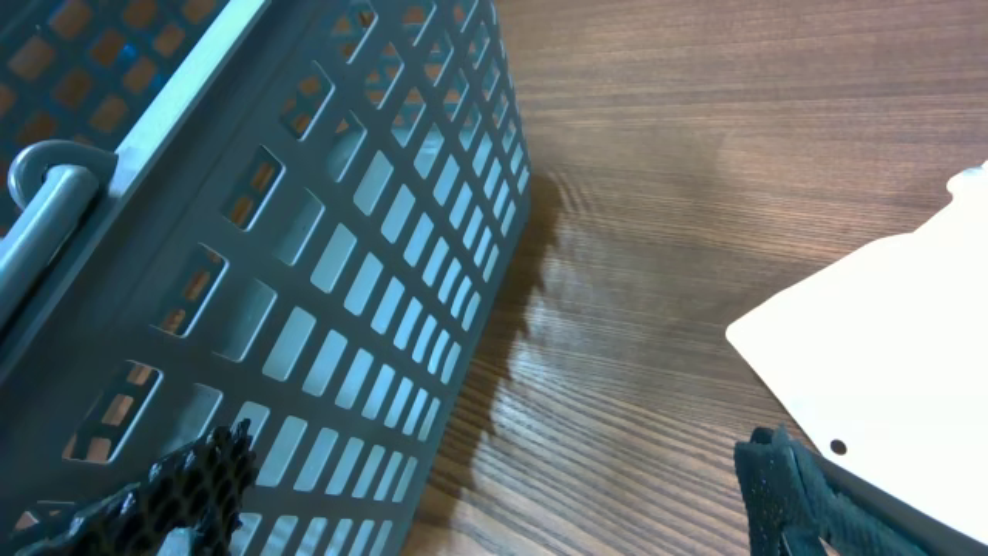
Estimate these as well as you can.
The fingertips would draw even with the white pouch seen at [880, 355] after a forward move of 0.144 m.
To line the gripper up with the basket seen at [309, 232], it should move 0.067 m to the left and 0.007 m up.
In the gripper's forward direction, the gap from the tips to the basket seen at [309, 232] measures 0.101 m.
From the hand's current position, the white pouch seen at [880, 355] is to the right.
